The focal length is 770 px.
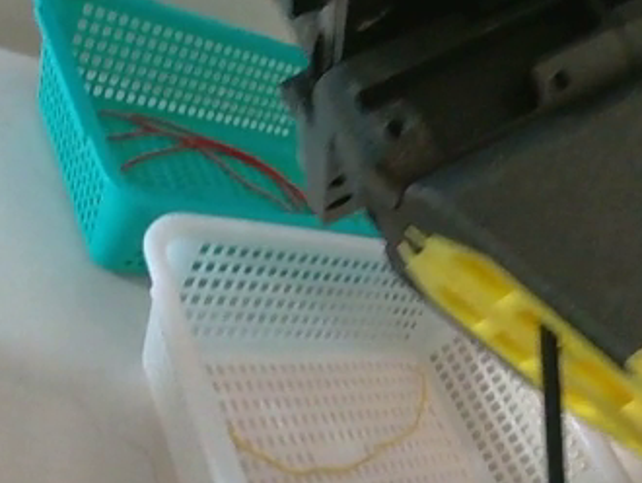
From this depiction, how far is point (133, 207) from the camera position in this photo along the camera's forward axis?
0.516 m

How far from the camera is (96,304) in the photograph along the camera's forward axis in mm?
559

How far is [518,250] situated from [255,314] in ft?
1.624

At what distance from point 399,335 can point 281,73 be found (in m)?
0.299

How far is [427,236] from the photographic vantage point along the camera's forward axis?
0.110 m

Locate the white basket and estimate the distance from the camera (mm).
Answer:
(213,291), 546 mm

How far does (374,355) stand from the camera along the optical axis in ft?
2.212

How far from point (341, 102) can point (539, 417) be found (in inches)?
22.49

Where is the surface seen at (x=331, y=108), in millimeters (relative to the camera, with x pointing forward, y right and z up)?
(107, 2, 18)

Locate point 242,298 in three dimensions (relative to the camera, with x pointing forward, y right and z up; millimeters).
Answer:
(566, -56, -42)

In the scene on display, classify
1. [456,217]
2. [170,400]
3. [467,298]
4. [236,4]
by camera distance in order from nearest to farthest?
[456,217], [467,298], [170,400], [236,4]

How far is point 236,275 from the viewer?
21.67 inches

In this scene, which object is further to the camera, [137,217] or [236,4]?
[236,4]

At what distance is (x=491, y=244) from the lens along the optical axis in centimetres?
9.6

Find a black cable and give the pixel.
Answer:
(551, 439)

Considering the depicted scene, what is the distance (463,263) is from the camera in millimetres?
108

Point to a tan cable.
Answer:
[325, 470]

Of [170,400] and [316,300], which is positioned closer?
[170,400]

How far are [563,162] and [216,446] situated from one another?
1.076ft

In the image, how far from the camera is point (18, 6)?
742 millimetres
